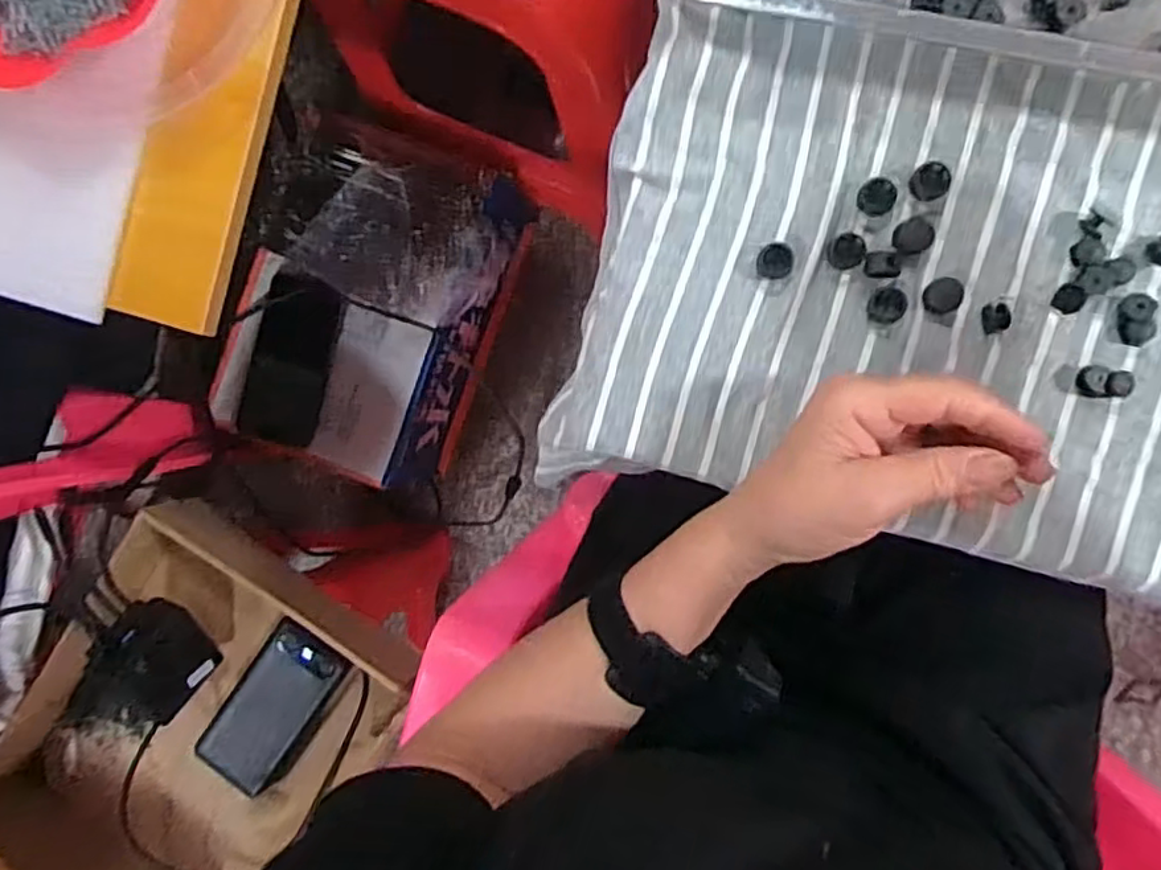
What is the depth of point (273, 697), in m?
0.68
